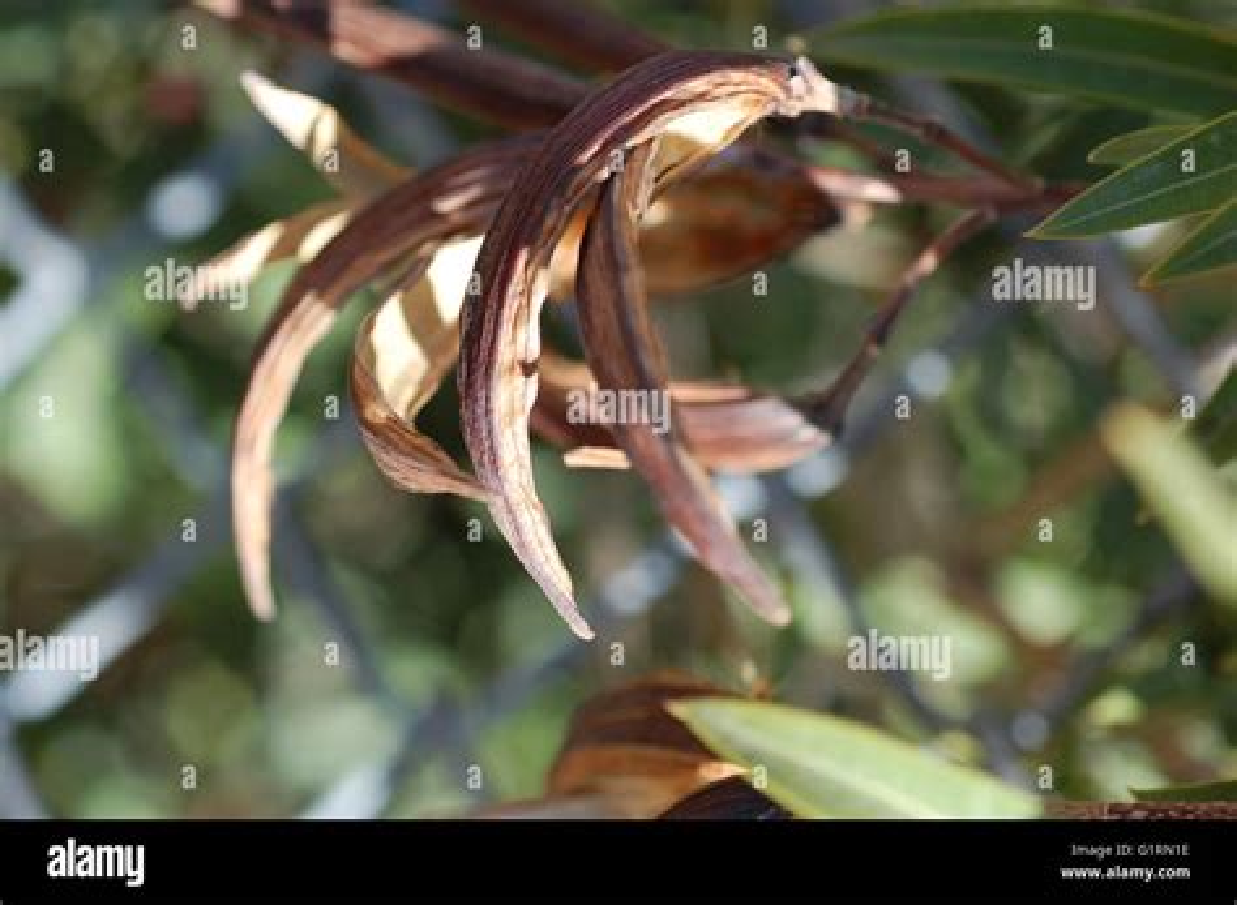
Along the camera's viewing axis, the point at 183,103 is 632 mm out.
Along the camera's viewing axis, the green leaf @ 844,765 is 415 mm out.
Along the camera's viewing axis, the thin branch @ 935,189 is 449 mm out.
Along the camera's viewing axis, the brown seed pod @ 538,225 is 387 mm out.
